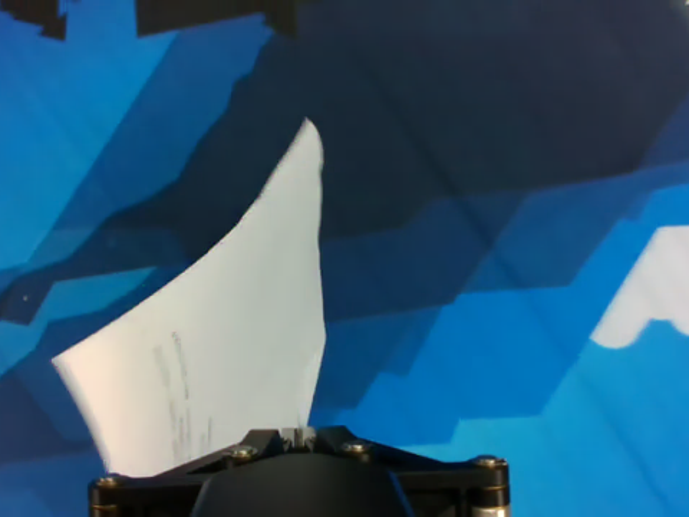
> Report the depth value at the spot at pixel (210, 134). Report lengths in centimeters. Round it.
About 53 centimeters.
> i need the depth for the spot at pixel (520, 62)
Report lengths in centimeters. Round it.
I'd estimate 52 centimeters.
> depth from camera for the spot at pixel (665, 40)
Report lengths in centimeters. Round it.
Approximately 52 centimeters.
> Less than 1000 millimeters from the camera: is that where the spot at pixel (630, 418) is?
yes
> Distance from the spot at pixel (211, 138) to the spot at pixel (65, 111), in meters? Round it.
0.13 meters
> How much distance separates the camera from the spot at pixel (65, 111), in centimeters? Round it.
I'd estimate 53 centimeters.
